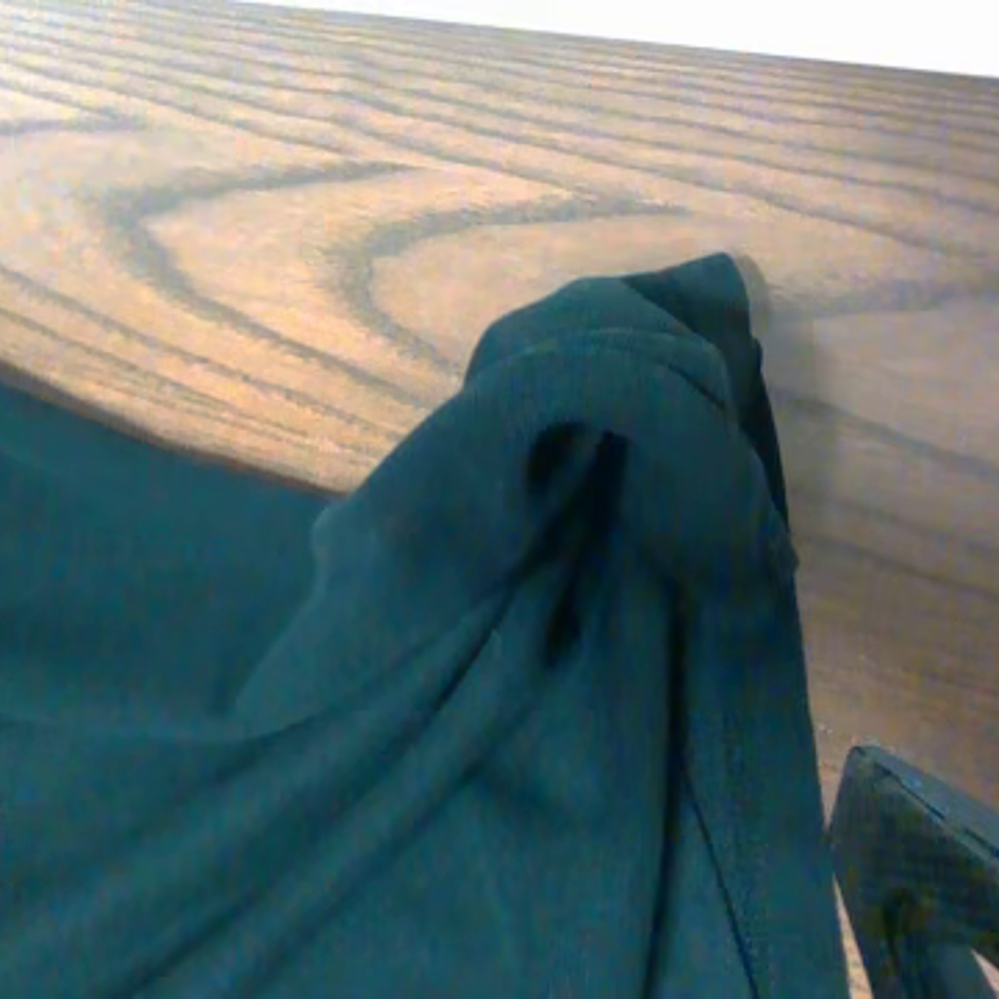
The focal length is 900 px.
[request] How far does the TCP still need to travel forward to reach the level of the black fabric at (387, 725)? A rough figure will do. Reply in plain English.
[reply] Along where the gripper points, the separation between its tips and the black fabric at (387, 725) is 11 centimetres.
[request] Gripper pointing at the black fabric at (387, 725) with under 5 centimetres of offset from its axis? Yes or no?
[reply] no
